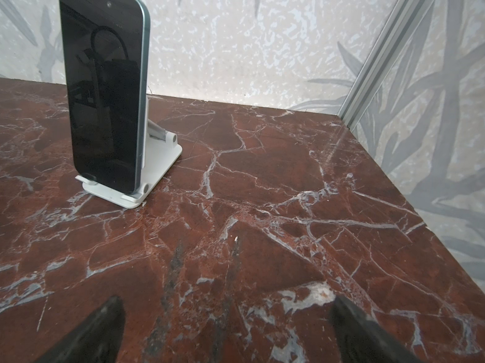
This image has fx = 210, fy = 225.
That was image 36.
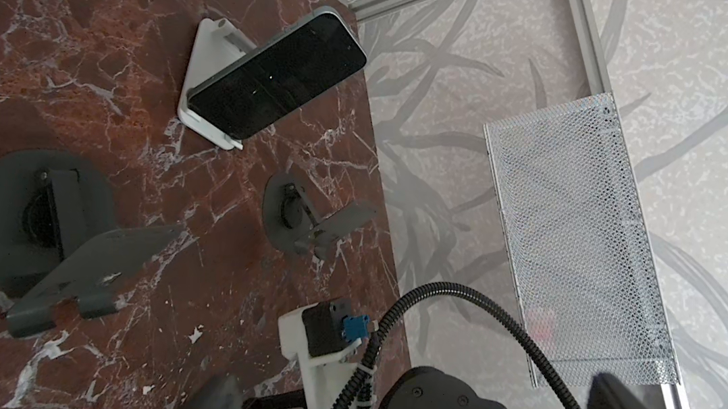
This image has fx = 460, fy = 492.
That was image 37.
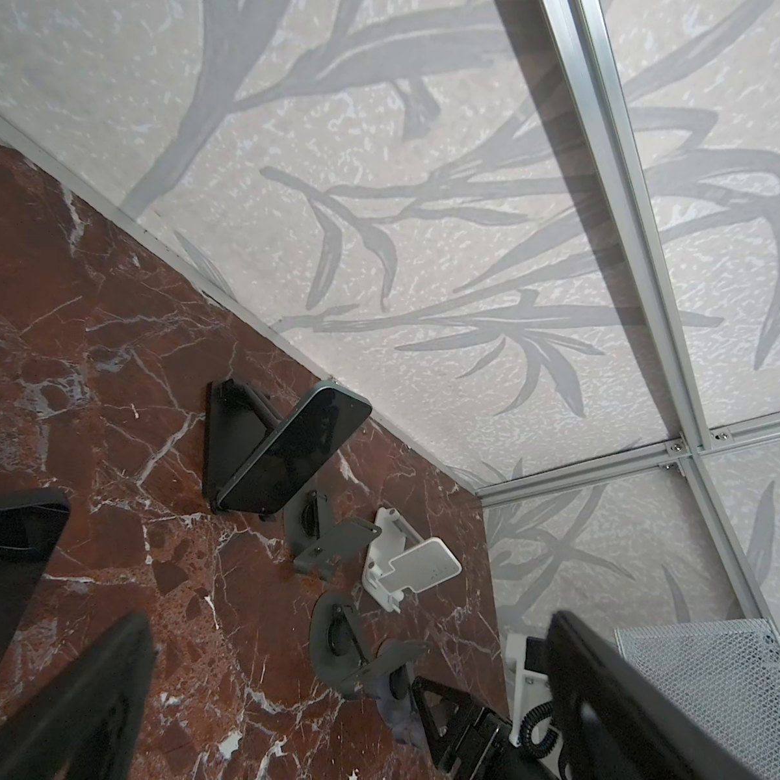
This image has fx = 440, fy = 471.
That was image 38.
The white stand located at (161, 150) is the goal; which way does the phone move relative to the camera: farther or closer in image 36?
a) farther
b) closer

a) farther

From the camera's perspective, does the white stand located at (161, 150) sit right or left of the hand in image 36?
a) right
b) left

b) left

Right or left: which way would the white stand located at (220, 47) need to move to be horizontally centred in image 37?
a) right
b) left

a) right

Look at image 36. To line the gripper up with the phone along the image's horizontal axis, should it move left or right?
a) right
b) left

b) left

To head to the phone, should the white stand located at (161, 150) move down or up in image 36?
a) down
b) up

b) up

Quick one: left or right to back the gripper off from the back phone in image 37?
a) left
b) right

b) right

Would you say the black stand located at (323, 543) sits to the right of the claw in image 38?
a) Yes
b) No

b) No

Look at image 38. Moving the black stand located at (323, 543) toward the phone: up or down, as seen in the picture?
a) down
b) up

b) up

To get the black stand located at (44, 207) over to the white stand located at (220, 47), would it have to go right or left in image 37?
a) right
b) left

a) right

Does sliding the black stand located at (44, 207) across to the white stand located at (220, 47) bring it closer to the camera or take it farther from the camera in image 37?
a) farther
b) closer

a) farther

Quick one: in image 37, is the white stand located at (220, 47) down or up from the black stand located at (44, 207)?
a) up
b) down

a) up

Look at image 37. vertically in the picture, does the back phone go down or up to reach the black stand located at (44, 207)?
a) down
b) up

a) down

